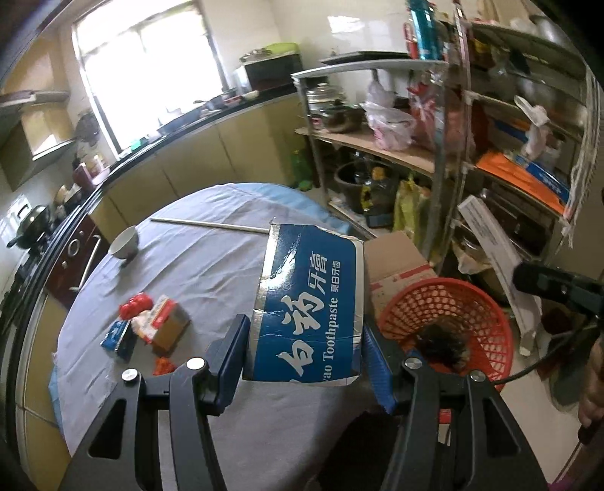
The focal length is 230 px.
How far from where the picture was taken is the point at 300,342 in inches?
3.99

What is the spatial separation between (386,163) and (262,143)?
956mm

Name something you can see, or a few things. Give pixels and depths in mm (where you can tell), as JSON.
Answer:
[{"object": "cardboard box", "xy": [396, 261], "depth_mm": 555}, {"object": "round table", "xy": [211, 272], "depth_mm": 412}, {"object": "torn blue toothpaste box", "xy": [308, 302], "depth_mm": 110}, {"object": "red mesh basket", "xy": [472, 302]}, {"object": "white bowl", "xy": [125, 244], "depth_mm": 494}, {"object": "long stick", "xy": [211, 225], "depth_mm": 523}]

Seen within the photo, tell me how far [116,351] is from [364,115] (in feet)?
3.717

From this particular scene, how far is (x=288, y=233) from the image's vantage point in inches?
4.99

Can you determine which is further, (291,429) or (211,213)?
(211,213)

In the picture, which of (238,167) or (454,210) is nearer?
(454,210)

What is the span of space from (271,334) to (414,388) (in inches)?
2.60

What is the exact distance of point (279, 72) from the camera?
49.97 inches

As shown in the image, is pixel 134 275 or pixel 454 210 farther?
pixel 454 210

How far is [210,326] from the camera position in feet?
1.079

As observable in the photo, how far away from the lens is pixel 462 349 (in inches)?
12.89

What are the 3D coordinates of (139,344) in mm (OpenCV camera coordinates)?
(-299, 157, 329)

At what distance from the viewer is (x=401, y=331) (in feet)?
1.288

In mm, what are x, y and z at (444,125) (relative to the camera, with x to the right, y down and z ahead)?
(326, -306, 389)

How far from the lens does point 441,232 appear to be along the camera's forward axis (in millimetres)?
647

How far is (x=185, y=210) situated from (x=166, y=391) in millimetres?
671

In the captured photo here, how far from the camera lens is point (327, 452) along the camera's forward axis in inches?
7.42
